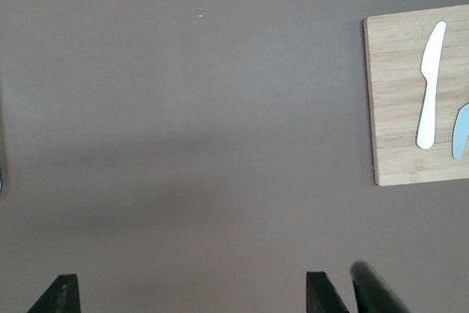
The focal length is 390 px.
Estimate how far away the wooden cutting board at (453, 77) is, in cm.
54.2
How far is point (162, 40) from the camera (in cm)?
55.6
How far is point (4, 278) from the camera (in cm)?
60.8
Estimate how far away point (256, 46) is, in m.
0.550
